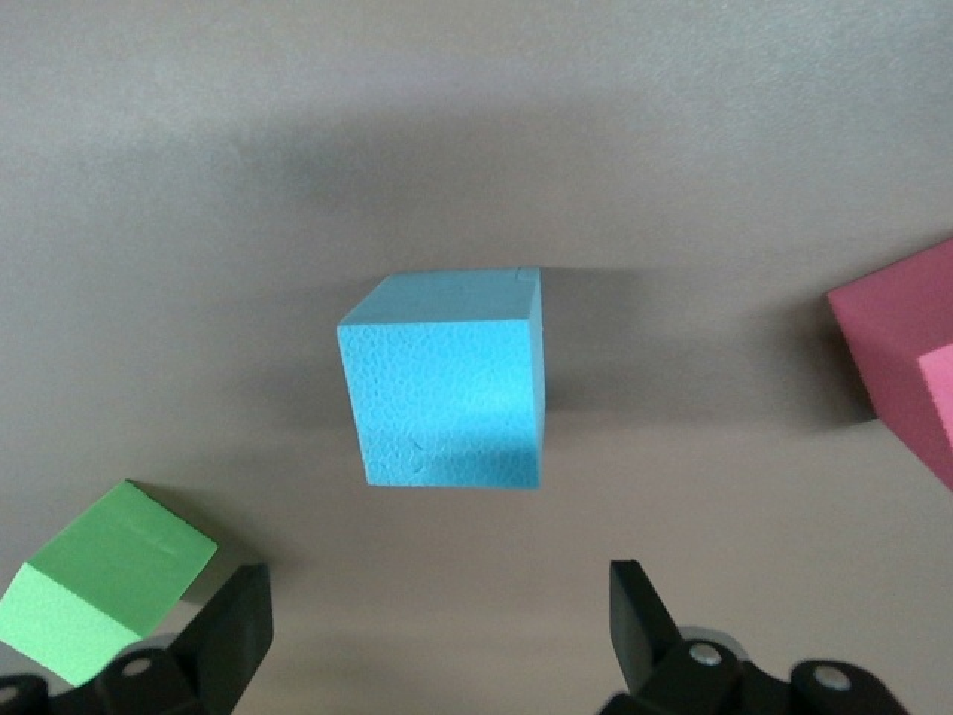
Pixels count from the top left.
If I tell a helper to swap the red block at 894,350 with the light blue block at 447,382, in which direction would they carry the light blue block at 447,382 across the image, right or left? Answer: Right.
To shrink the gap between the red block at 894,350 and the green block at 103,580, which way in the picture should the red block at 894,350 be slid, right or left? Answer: Left.
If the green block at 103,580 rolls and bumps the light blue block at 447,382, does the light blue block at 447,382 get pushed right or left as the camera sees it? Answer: Right.
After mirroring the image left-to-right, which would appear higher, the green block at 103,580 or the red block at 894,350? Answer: The red block.
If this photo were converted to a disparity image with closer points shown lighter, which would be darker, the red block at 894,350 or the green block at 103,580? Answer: The green block.
